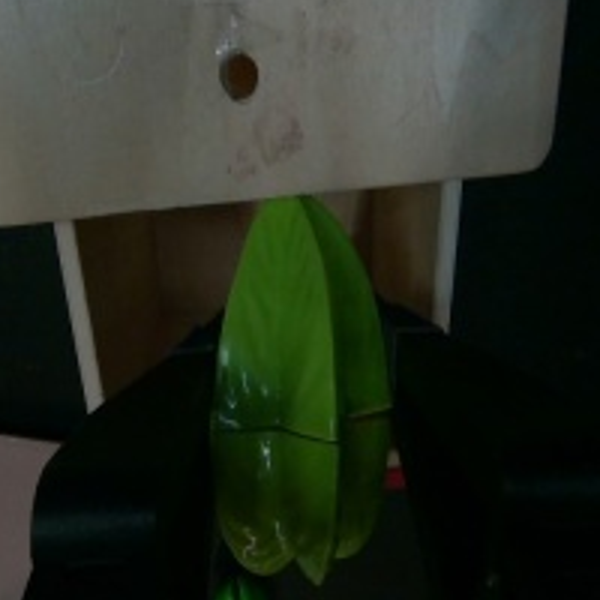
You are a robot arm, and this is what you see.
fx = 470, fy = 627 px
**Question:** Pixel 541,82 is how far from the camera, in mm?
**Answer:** about 117 millimetres

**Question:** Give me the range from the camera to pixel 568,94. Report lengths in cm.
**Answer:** about 21.5 centimetres

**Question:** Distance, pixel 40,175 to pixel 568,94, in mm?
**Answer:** about 217 millimetres

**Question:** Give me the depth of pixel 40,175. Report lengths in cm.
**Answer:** about 11.6 centimetres

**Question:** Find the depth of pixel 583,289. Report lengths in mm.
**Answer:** about 247 millimetres

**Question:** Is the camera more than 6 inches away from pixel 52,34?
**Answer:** no

